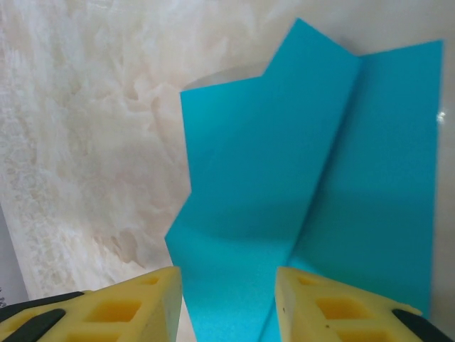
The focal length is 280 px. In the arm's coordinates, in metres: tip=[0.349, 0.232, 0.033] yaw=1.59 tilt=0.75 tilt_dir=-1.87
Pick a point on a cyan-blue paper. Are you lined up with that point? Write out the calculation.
Cyan-blue paper: pixel (234, 231)
Spot straight below the gripper: (258, 259)
Gap right in the image ≈ -0.009 m
Gap up in the image ≈ 0.009 m
Image right, in the arm's axes = (cos(yaw), sin(yaw)) = (cos(1.59), sin(1.59)) = (-0.019, 1.000)
Image up, in the arm's axes = (-sin(yaw), cos(yaw)) = (-1.000, -0.019)
Move = gap right · image right + gap up · image up = -0.009 · (-0.019, 1.000) + 0.009 · (-1.000, -0.019) = (-0.009, -0.009) m
Goal = tip + move = (0.349, 0.232) + (-0.009, -0.009) = (0.340, 0.223) m
Length of the move = √((-0.009)² + (-0.009)²) = 0.013 m
Lined up (within 0.02 m)? 0.013 < 0.02, so yes
